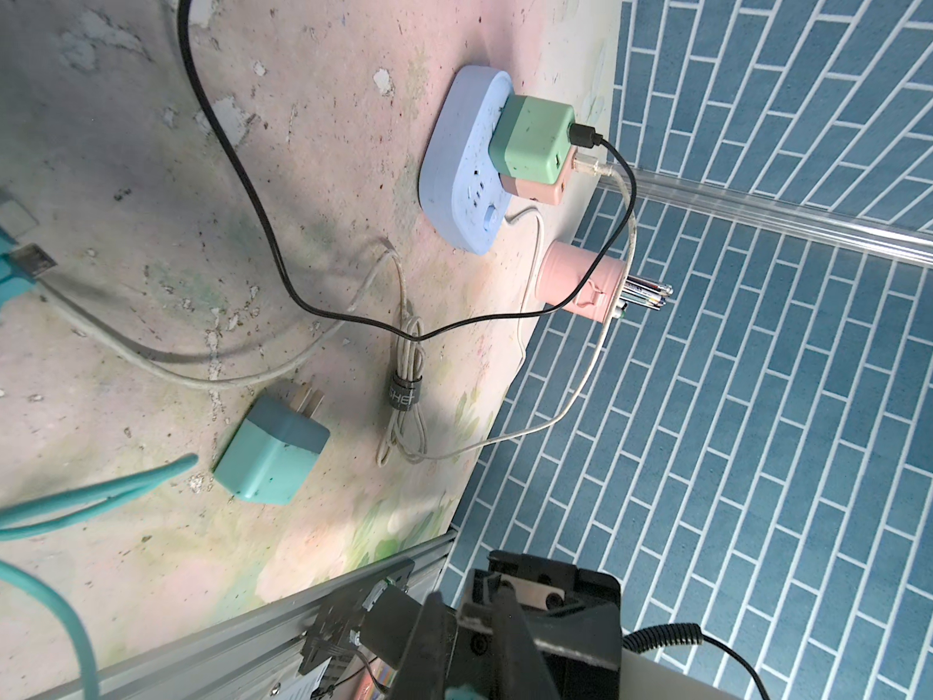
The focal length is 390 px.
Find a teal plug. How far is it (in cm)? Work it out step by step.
Location: (277, 446)
Edges: (244, 500), (309, 390)
Size in pixels = sqrt((309 - 244)^2 + (500 - 390)^2) = 128 px
True size ≈ 6.7 cm
Distance = focal length * true size / size in pixels = 390 * 6.7 / 128 = 20.4 cm
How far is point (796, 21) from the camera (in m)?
0.452
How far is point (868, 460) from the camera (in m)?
0.586
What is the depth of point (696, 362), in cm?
67.6
